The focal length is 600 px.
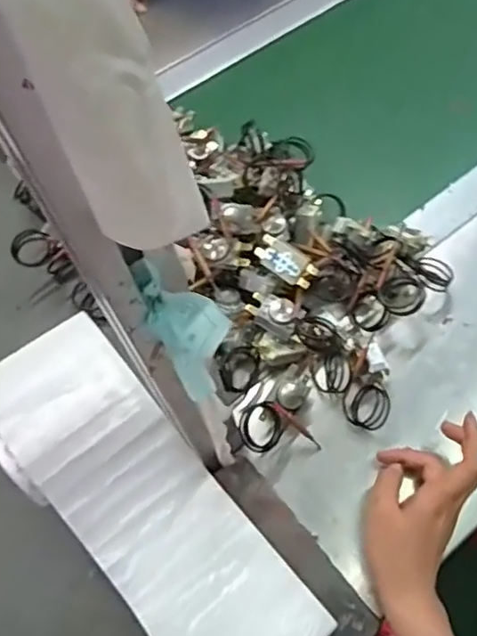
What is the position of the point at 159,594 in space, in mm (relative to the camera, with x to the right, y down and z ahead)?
(-58, 207, 461)

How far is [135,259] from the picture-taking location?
0.943ft

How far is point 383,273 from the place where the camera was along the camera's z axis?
0.556 metres

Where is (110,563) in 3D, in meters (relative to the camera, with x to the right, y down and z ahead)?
(-0.097, 0.188, 0.476)

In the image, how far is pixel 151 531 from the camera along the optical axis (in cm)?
48.8

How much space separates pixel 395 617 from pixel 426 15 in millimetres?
753

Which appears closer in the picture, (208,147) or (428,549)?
(428,549)

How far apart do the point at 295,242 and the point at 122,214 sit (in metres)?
0.376

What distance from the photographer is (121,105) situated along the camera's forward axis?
0.186 m

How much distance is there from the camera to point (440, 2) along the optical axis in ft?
2.666

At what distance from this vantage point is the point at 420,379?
552 millimetres

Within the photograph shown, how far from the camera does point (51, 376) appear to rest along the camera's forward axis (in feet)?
1.680

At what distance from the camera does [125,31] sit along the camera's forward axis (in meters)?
0.169

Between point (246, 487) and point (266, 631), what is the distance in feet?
0.371

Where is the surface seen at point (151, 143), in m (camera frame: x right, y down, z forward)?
(-0.028, -0.057, 0.202)

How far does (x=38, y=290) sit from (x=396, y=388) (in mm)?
371

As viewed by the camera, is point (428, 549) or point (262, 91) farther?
point (262, 91)

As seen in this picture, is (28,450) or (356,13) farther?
(356,13)

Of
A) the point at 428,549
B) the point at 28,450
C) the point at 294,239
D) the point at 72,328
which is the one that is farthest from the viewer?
the point at 294,239

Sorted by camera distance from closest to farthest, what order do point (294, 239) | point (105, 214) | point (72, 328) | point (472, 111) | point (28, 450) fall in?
point (105, 214) < point (28, 450) < point (72, 328) < point (294, 239) < point (472, 111)

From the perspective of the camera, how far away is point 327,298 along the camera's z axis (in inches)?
23.94

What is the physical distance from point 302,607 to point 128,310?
0.879 ft

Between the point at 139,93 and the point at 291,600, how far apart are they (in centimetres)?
37.7
